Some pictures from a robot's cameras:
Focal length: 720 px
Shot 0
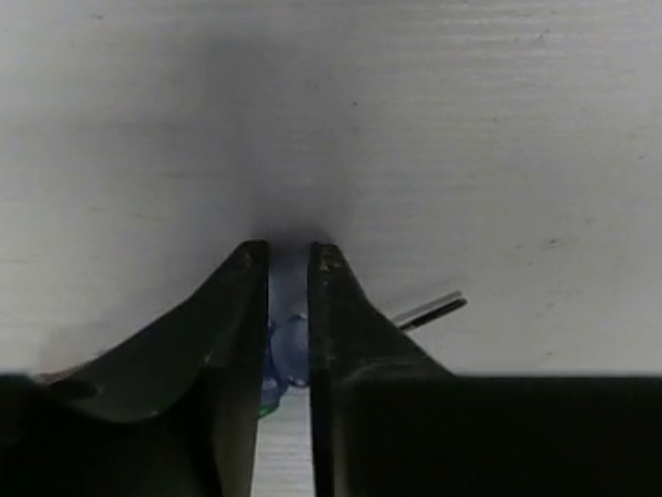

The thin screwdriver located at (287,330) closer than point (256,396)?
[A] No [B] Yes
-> [A] No
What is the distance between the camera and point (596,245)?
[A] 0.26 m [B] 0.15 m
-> [B] 0.15 m
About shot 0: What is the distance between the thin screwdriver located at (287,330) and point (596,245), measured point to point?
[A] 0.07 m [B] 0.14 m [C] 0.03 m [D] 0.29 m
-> [A] 0.07 m
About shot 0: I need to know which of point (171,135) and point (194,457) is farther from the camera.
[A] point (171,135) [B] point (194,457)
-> [A] point (171,135)
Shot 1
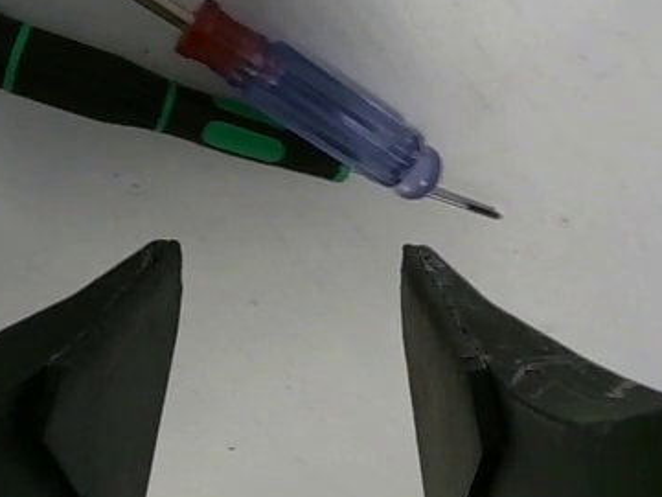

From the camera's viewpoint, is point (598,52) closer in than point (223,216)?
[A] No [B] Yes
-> [B] Yes
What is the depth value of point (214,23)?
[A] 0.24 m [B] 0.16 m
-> [B] 0.16 m
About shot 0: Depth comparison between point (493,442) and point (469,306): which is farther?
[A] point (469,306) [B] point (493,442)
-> [A] point (469,306)
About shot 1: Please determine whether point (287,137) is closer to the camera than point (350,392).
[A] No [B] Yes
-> [B] Yes
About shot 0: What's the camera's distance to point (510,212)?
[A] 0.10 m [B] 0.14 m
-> [B] 0.14 m
